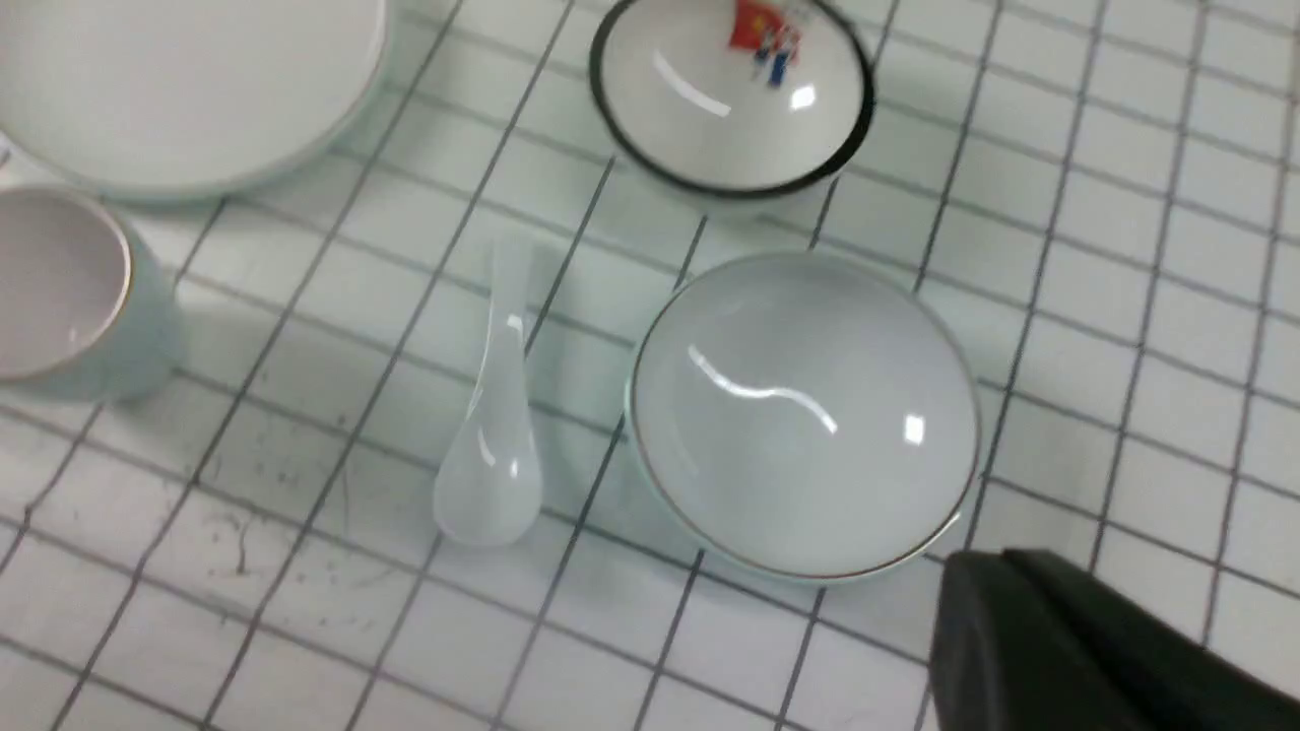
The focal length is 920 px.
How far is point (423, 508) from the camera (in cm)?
36.0
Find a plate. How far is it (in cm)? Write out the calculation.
Pixel: (805, 412)
Edge pixels: (638, 351), (970, 482)
Apparent size = sqrt((970 - 638)^2 + (482 - 351)^2) = 357 px
Actual size ≈ 13.8 cm
Distance = focal length * actual size / apparent size = 920 * 13.8 / 357 = 35.6 cm
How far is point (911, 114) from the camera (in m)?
0.443
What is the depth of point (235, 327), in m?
0.378
